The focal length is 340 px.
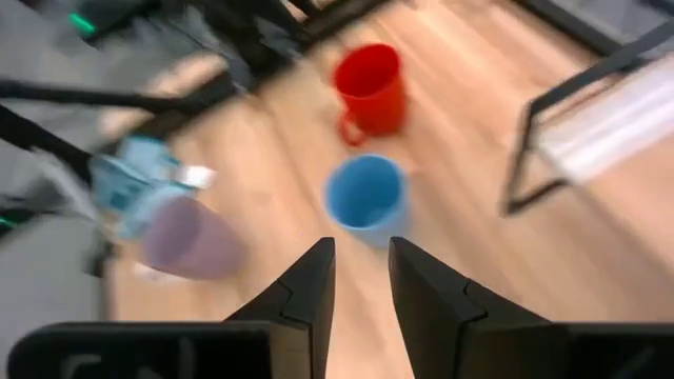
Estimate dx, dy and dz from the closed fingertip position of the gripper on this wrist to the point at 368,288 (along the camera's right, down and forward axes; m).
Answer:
(0.027, 0.089, 0.273)

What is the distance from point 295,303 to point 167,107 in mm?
602

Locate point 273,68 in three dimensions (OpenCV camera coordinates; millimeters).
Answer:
(-105, -211, 587)

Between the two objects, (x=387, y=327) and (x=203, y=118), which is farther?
(x=203, y=118)

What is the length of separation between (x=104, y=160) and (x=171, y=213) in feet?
0.727

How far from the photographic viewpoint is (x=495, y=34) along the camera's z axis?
48.3 centimetres

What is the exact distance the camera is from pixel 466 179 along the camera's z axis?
402mm

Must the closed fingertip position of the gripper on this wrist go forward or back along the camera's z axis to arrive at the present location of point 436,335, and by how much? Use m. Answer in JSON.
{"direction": "back", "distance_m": 0.037}

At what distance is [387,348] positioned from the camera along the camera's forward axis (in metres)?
0.349

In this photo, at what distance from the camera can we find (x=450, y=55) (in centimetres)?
49.1

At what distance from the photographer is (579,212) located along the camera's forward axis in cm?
34.8

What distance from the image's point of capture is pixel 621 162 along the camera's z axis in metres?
0.218

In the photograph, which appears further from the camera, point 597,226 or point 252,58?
point 252,58

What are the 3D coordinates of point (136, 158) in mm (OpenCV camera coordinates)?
(-324, -55, 558)

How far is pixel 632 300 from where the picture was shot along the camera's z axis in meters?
0.302

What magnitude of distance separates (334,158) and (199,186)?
22.0 cm

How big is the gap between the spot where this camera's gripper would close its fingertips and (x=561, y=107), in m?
0.222

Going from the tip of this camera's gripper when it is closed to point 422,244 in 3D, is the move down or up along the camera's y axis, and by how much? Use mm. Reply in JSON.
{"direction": "down", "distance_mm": 40}

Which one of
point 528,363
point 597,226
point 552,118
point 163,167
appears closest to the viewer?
point 528,363

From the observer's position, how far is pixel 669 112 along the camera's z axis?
22.3cm

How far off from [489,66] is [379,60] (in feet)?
0.518

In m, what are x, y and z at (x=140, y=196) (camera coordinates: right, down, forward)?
(-0.313, 0.007, 0.552)

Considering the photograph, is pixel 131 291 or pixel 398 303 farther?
pixel 131 291

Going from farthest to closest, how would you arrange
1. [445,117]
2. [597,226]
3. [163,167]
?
[163,167] > [445,117] > [597,226]

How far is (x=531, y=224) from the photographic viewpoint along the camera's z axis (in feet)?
1.172

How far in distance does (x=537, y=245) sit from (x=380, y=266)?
0.533 feet

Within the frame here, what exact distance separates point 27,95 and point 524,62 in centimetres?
68.4
